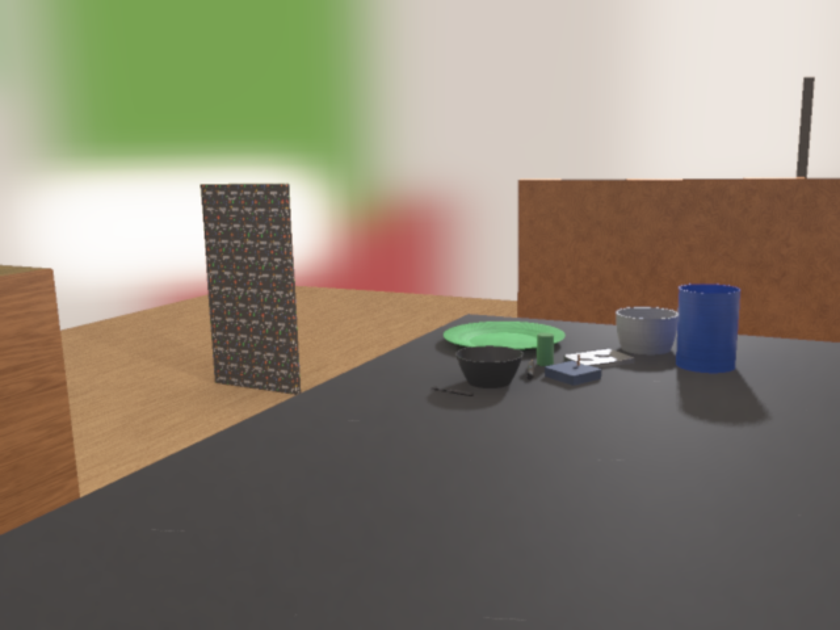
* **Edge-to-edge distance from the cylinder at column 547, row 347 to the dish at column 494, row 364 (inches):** 2.8
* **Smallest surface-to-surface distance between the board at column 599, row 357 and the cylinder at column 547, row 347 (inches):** 1.0
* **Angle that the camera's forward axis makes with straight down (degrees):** 78
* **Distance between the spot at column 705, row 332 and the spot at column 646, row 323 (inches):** 4.8
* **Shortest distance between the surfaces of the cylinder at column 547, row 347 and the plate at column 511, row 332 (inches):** 1.5
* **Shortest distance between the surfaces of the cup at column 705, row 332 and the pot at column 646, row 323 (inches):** 1.3
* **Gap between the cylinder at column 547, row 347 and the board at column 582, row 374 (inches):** 1.4
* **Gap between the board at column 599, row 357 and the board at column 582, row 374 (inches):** 0.6
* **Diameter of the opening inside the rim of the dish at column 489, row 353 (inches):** 3.8
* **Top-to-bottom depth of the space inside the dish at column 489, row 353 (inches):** 1.6
